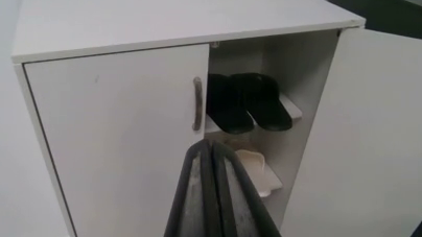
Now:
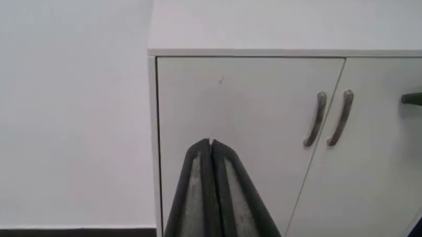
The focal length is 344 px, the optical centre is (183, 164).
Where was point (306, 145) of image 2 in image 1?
[195, 129]
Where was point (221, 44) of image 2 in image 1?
[88, 43]
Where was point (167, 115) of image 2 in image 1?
[49, 121]
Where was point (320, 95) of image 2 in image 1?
[195, 80]
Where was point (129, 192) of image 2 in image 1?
[45, 208]
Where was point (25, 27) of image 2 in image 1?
out of view
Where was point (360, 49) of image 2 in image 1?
[221, 33]
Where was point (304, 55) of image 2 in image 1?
[171, 45]
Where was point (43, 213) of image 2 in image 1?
out of view
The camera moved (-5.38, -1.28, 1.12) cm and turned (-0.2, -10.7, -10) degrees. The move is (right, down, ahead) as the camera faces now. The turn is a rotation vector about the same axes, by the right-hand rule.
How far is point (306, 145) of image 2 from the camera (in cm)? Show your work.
Match in image 1: (195, 129)
Lens distortion: small
Corrected for the turn = (195, 129) rotated by (0.2, 10.7, 10) degrees = (266, 135)
Shift in x = 266 - 306 = -40 px
Pixels from centre = 266 - 183 = 83 px
Depth = (focal length · move right - pixels from centre · move ahead) / shift = (344 · (-5.38) - 83 · 1.12) / (-40) = (-1850.72 - 92.96) / (-40) = -1943.68 / (-40) = 48.6 cm
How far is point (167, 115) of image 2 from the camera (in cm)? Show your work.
Match in image 1: (49, 121)
Lens distortion: small
Corrected for the turn = (49, 121) rotated by (0.2, 10.7, 10) degrees = (127, 106)
Shift in x = 127 - 167 = -40 px
Pixels from centre = 127 - 183 = -56 px
Depth = (focal length · move right - pixels from centre · move ahead) / shift = (344 · (-5.38) - (-56) · 1.12) / (-40) = (-1850.72 - (-62.72)) / (-40) = -1788 / (-40) = 44.7 cm
